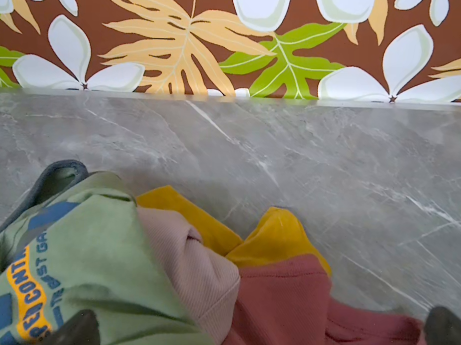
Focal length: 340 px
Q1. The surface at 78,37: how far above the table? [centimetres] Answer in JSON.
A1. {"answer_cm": 7.1}

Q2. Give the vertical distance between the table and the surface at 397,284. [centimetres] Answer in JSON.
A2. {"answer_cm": 0.0}

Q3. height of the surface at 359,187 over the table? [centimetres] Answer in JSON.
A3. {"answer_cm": 0.0}

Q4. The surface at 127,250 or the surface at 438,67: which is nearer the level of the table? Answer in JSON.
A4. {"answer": "surface at 438,67"}

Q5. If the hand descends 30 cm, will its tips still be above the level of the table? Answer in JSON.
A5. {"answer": false}

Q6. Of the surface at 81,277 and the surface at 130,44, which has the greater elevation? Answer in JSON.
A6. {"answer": "surface at 81,277"}

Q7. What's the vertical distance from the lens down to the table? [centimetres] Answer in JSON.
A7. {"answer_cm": 30.7}

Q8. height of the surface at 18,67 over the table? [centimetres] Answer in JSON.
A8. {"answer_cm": 1.8}

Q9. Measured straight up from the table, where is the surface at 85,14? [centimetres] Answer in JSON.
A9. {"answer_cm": 10.5}

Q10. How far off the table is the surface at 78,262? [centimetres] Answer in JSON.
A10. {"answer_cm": 15.7}

